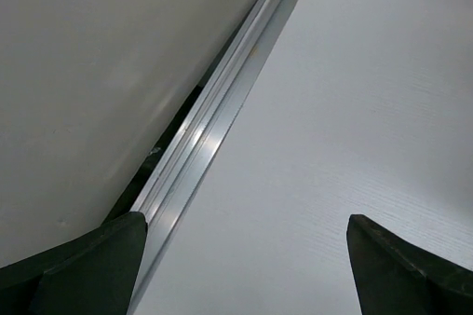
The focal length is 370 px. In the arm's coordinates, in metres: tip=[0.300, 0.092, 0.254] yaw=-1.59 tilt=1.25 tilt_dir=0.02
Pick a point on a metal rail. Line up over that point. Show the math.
Metal rail: pixel (209, 140)
Where the gripper would land: (282, 281)
Gap right in the picture ~ -0.088 m
Gap up in the picture ~ 0.169 m
Picture right, in the arm's axes = (cos(yaw), sin(yaw)) = (cos(-1.59), sin(-1.59)) = (-0.019, -1.000)
Picture up, in the arm's axes = (-sin(yaw), cos(yaw)) = (1.000, -0.019)
Move = gap right * picture right + gap up * picture up = -0.088 * (-0.019, -1.000) + 0.169 * (1.000, -0.019) = (0.171, 0.085) m
Target = tip + move = (0.300, 0.092) + (0.171, 0.085) = (0.471, 0.177) m
Length of the move = sqrt(0.171**2 + 0.085**2) = 0.191 m
Lined up before the move (within 0.02 m)? 0.191 >= 0.02, so no
